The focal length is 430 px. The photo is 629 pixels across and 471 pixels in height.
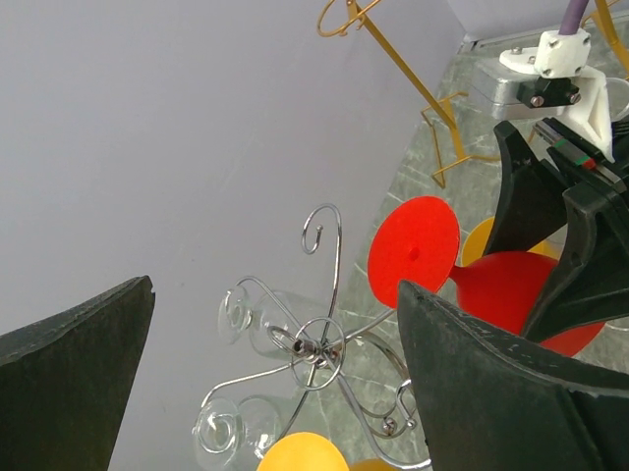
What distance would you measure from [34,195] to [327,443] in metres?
0.44

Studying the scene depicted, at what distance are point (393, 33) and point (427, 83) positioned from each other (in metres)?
0.12

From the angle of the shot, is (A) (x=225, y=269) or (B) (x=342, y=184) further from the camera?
(B) (x=342, y=184)

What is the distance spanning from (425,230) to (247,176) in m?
0.42

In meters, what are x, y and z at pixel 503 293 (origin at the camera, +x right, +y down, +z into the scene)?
(0.133, 0.041, 0.306)

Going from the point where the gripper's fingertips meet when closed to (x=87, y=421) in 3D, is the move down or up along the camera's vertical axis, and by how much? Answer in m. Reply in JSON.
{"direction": "down", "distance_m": 0.027}

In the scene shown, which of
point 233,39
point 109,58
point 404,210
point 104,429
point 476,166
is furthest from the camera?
point 476,166

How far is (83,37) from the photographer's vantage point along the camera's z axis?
0.48 meters

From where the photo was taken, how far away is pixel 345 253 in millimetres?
785

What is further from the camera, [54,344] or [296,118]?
[296,118]

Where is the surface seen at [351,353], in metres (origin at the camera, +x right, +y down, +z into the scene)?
(0.060, 0.197, 0.708)

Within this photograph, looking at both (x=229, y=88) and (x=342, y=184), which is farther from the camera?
(x=342, y=184)

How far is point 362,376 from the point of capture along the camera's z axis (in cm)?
67.3

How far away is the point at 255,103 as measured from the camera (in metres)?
0.63

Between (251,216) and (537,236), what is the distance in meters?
0.42

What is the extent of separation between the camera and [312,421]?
696 mm

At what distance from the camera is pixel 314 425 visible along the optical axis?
690 millimetres

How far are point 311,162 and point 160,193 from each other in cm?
25.7

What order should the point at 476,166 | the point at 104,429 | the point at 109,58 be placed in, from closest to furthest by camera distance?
the point at 104,429
the point at 109,58
the point at 476,166

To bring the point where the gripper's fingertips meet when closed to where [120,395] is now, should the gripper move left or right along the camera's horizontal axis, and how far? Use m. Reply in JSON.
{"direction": "left", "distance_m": 0.041}

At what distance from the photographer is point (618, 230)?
227 mm

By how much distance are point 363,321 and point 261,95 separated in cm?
40.0

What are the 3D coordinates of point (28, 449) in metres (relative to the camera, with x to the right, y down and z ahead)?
(-0.054, 0.041, 0.076)

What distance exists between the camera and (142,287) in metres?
0.14

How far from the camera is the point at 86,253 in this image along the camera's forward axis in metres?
0.52

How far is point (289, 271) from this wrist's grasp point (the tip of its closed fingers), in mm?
571

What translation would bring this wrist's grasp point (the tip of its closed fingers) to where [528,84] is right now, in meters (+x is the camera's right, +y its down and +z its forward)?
(0.123, -0.095, 0.071)
